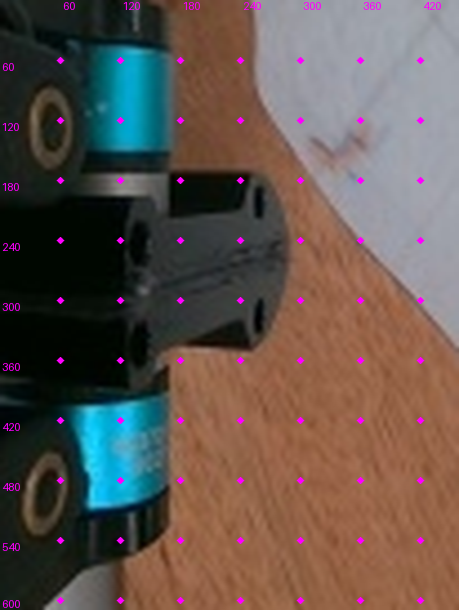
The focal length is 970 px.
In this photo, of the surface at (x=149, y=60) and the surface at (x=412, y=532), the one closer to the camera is the surface at (x=149, y=60).
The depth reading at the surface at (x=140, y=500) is 78 mm.
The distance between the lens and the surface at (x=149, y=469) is 78 mm.
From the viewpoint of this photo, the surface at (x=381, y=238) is 136 mm away.
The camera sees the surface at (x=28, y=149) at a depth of 63 mm.
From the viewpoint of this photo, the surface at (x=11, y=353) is 74 mm away.
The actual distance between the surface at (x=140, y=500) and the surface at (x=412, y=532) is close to 60 mm.
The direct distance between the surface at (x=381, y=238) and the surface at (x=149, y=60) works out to 68 mm.
